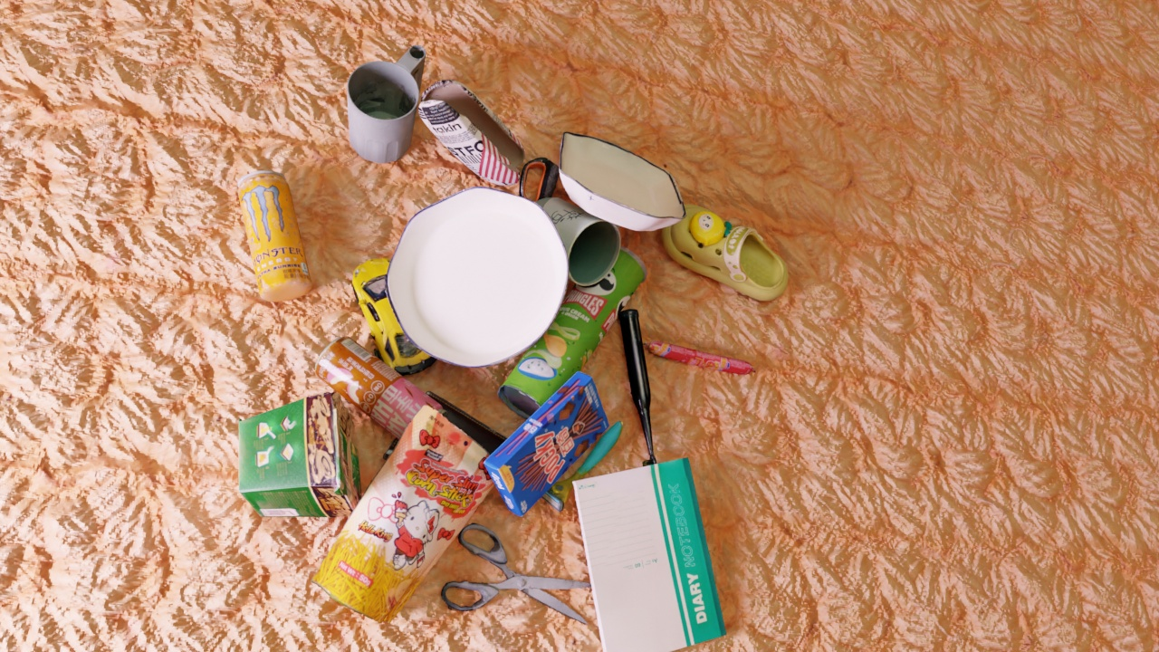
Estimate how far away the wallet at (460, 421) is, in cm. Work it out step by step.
Opposite edges: (392, 441), (504, 440)
Actual size ~ 12.8 cm
Apparent size = sqrt((504 - 392)**2 + (441 - 440)**2) = 112 px
Focal length ~ 830 px
Depth = focal length * actual size / apparent size = 830 * 12.8 / 112 = 94.9 cm
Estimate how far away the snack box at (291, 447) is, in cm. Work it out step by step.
Opposite edges: (307, 396), (306, 516)
Actual size ~ 12.5 cm
Apparent size = sqrt((307 - 306)**2 + (516 - 396)**2) = 120 px
Depth = focal length * actual size / apparent size = 830 * 12.5 / 120 = 86.5 cm
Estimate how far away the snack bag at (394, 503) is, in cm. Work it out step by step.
Opposite edges: (465, 433), (350, 607)
Actual size ~ 21.9 cm
Apparent size = sqrt((465 - 350)**2 + (607 - 433)**2) = 209 px
Depth = focal length * actual size / apparent size = 830 * 21.9 / 209 = 87.0 cm
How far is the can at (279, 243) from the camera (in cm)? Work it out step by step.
Opposite edges: (258, 170), (288, 300)
Actual size ~ 15.4 cm
Apparent size = sqrt((288 - 258)**2 + (300 - 170)**2) = 133 px
Depth = focal length * actual size / apparent size = 830 * 15.4 / 133 = 96.1 cm
